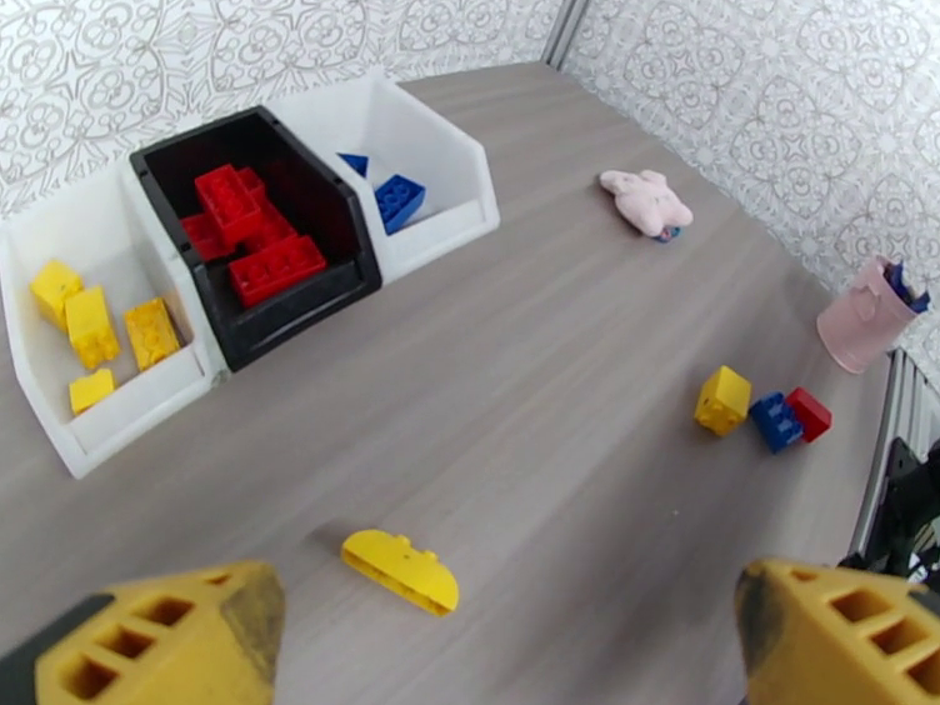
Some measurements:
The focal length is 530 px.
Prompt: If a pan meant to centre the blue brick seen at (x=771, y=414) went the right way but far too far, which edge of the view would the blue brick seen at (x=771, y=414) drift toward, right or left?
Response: left

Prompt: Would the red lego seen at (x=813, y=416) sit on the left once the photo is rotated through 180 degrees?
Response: yes

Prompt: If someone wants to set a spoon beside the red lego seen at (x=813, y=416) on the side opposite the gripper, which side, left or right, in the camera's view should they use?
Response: right

